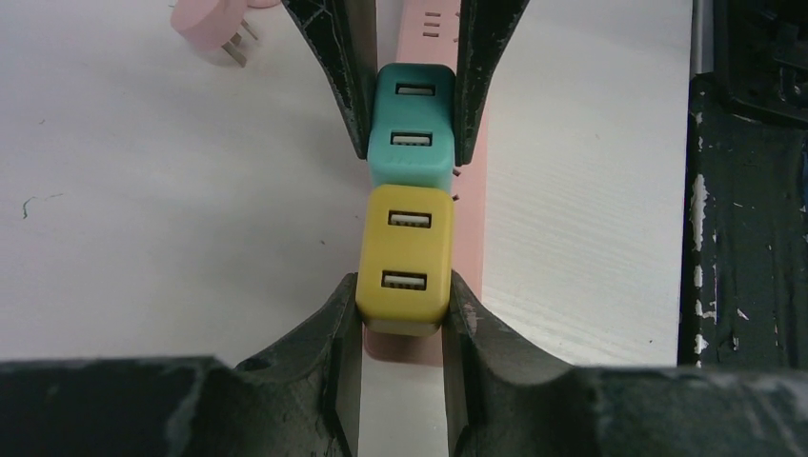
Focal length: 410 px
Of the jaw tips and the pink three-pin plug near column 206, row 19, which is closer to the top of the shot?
The pink three-pin plug near column 206, row 19
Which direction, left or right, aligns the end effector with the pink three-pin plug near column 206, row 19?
Left
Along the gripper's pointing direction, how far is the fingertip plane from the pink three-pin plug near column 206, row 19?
127 mm
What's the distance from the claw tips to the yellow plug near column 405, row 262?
37 mm
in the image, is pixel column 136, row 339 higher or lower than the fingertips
Lower
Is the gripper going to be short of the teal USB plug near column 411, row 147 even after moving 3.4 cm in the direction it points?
No
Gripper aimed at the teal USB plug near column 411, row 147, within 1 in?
No
